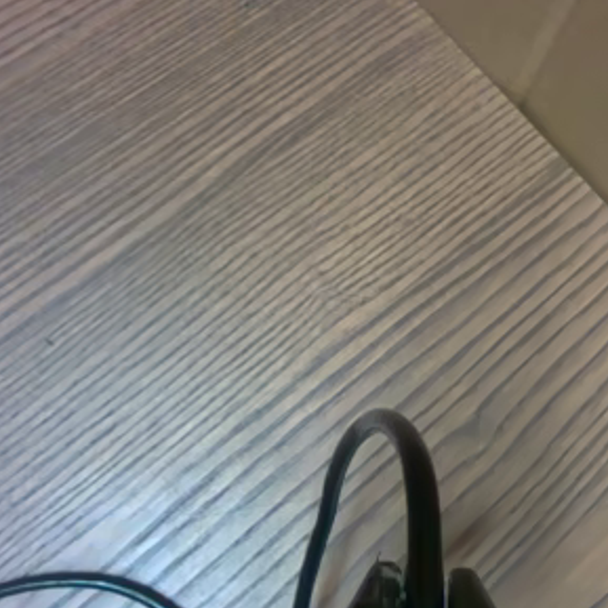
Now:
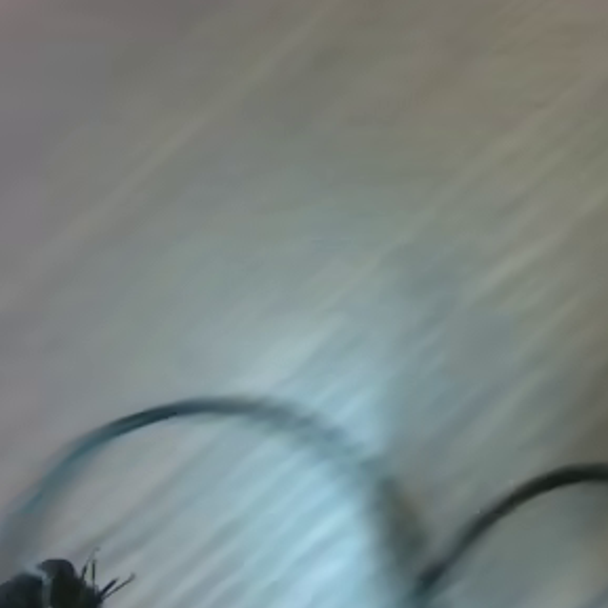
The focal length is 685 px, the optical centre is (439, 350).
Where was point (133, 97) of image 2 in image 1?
out of view
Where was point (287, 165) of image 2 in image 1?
[146, 330]
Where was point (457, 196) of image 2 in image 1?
[305, 365]
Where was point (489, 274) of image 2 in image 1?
[332, 435]
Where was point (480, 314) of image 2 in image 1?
[323, 472]
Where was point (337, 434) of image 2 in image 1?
[183, 588]
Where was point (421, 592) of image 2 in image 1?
out of view
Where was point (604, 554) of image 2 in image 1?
out of view
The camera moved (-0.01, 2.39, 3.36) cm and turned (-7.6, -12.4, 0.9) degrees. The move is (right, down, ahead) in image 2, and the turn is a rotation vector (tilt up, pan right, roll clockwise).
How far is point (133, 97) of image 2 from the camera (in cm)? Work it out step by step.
Match in image 1: out of view, so can't triangulate
Estimated depth ≈ 24.9 cm
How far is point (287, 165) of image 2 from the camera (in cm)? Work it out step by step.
Match in image 1: (146, 330)
Lens distortion: small
With the camera's turn undone = (146, 330) rotated by (7.6, 12.4, -0.9) degrees = (306, 245)
Disparity in y = 245 - 165 = 80 px
Pixels from centre = 245 - 350 = -105 px
Depth = (focal length × move down - pixels from centre × move ahead) / disparity = (685 × 2.39 - (-105) × 3.36) / 80 = (1637.15 - (-352.8)) / 80 = 1989.95 / 80 = 24.9 cm
